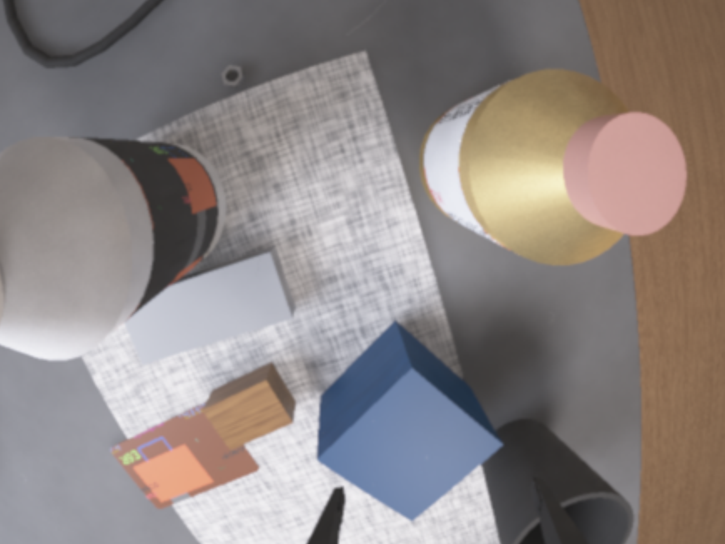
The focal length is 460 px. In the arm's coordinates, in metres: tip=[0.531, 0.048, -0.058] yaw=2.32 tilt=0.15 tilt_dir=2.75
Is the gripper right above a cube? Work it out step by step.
Cube: at (403, 424)
Spot straight below the gripper: (423, 441)
Error right in the image ≈ -0.009 m
Error up in the image ≈ 0.010 m
Image right, in the arm's axes = (cos(yaw), sin(yaw)) = (cos(2.32), sin(2.32)) = (-0.681, 0.732)
Image up, in the arm's axes = (-sin(yaw), cos(yaw)) = (-0.732, -0.681)
Move = error right × image right + error up × image up = -0.009 × (-0.681, 0.732) + 0.010 × (-0.732, -0.681) = (-0.001, -0.013) m
New position = tip + move = (0.531, 0.048) + (-0.001, -0.013) = (0.530, 0.035) m
Distance to move = √((-0.001)² + (-0.013)²) = 0.013 m
Lined up (within 0.02 m)? 0.013 < 0.02, so yes
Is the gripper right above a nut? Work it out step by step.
Nut: at (226, 75)
Spot straight below the gripper: (423, 441)
Error right in the image ≈ -0.078 m
Error up in the image ≈ 0.166 m
Image right, in the arm's axes = (cos(yaw), sin(yaw)) = (cos(2.32), sin(2.32)) = (-0.681, 0.732)
Image up, in the arm's axes = (-sin(yaw), cos(yaw)) = (-0.732, -0.681)
Move = error right × image right + error up × image up = -0.078 × (-0.681, 0.732) + 0.166 × (-0.732, -0.681) = (-0.068, -0.170) m
New position = tip + move = (0.531, 0.048) + (-0.068, -0.170) = (0.463, -0.122) m
Distance to move = √((-0.068)² + (-0.170)²) = 0.183 m
Lined up (within 0.02 m)? 0.183 ≥ 0.02, so no
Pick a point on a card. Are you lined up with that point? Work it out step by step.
Card: at (182, 459)
Spot straight below the gripper: (423, 441)
Error right in the image ≈ -0.139 m
Error up in the image ≈ -0.040 m
Image right, in the arm's axes = (cos(yaw), sin(yaw)) = (cos(2.32), sin(2.32)) = (-0.681, 0.732)
Image up, in the arm's axes = (-sin(yaw), cos(yaw)) = (-0.732, -0.681)
Move = error right × image right + error up × image up = -0.139 × (-0.681, 0.732) + (-0.040) × (-0.732, -0.681) = (0.124, -0.075) m
New position = tip + move = (0.531, 0.048) + (0.124, -0.075) = (0.655, -0.027) m
Distance to move = √(0.124² + (-0.075)²) = 0.145 m
Lined up (within 0.02 m)? 0.145 ≥ 0.02, so no
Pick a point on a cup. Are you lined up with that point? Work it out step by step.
Cup: at (568, 486)
Spot straight below the gripper: (423, 441)
Error right in the image ≈ 0.065 m
Error up in the image ≈ -0.026 m
Image right, in the arm's axes = (cos(yaw), sin(yaw)) = (cos(2.32), sin(2.32)) = (-0.681, 0.732)
Image up, in the arm's axes = (-sin(yaw), cos(yaw)) = (-0.732, -0.681)
Move = error right × image right + error up × image up = 0.065 × (-0.681, 0.732) + (-0.026) × (-0.732, -0.681) = (-0.025, 0.065) m
New position = tip + move = (0.531, 0.048) + (-0.025, 0.065) = (0.506, 0.113) m
Distance to move = √((-0.025)² + 0.065²) = 0.070 m
Lined up (within 0.02 m)? 0.070 ≥ 0.02, so no
